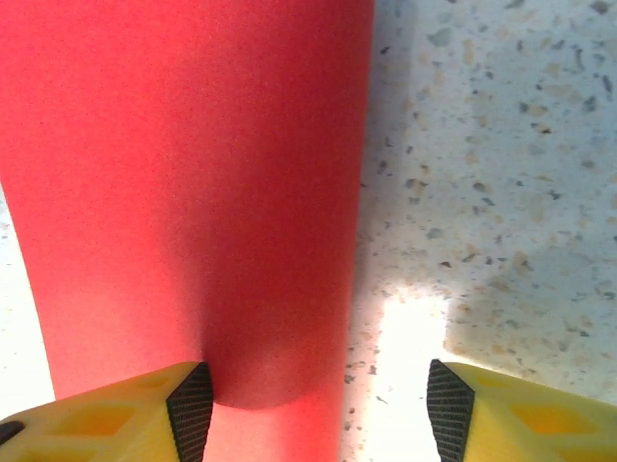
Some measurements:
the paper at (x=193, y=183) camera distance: 3.7 in
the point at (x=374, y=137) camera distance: 3.7 in
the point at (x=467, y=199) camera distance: 3.5 in
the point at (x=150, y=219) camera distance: 3.9 in
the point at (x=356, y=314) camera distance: 4.4 in
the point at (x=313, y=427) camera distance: 4.1 in
